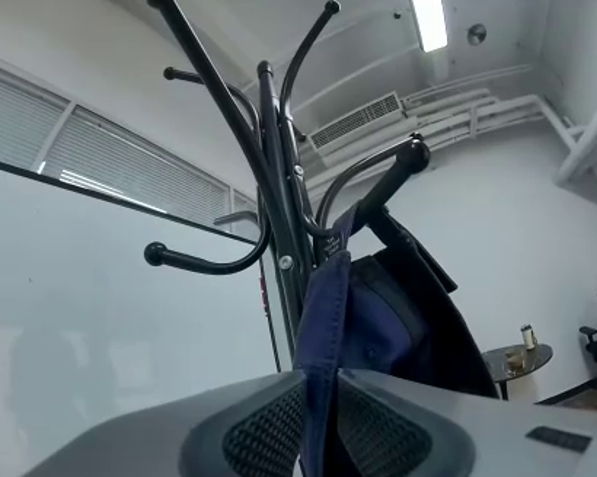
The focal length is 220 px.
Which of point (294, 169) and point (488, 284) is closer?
point (294, 169)

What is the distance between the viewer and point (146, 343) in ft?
1.51

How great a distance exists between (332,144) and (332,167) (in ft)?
0.83

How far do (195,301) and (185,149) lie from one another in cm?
110.1

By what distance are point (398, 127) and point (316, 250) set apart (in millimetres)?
2144

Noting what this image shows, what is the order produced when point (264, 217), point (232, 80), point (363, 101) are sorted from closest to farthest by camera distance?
point (264, 217) → point (232, 80) → point (363, 101)

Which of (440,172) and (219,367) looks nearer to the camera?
(219,367)

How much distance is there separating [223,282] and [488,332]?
7.052ft

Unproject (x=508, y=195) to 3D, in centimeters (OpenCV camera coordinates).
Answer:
(205.0, -48.9, 161.5)

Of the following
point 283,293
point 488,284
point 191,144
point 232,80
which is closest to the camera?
point 283,293

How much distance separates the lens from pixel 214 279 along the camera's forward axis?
2.351ft

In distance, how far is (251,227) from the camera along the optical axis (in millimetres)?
1625

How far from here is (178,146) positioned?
4.172 feet

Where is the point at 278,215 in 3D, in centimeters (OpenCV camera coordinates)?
(-1.6, -1.9, 18.3)

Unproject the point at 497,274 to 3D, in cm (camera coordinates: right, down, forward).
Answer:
(179.8, 28.6, 151.8)

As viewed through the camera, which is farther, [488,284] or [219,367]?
[488,284]

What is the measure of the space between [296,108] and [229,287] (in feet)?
5.59

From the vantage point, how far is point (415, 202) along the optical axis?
2.11 metres

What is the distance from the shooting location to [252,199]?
1.74 meters

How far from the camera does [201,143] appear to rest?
145.4 centimetres

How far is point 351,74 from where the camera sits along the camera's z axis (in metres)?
1.57

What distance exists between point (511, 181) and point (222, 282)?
2670mm

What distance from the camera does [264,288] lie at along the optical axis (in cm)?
87.0
